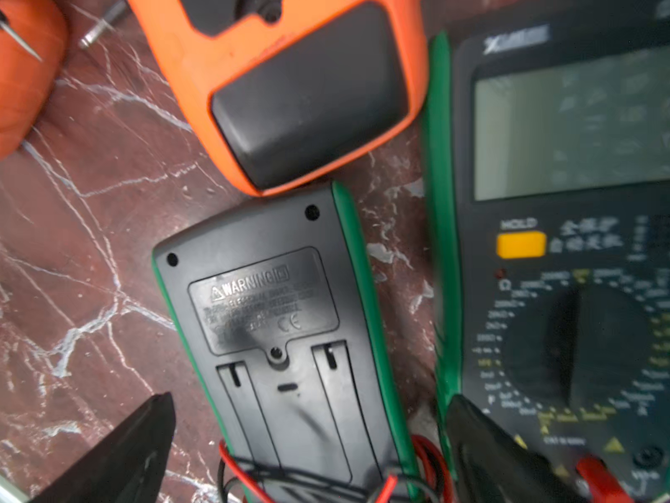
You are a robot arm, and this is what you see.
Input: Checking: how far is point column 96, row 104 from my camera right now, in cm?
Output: 12cm
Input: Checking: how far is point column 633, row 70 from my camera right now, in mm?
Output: 87mm
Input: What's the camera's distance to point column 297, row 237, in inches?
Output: 4in
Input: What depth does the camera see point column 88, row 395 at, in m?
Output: 0.17m
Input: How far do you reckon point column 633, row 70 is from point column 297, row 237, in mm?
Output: 106mm
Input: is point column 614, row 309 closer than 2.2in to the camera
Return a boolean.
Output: false
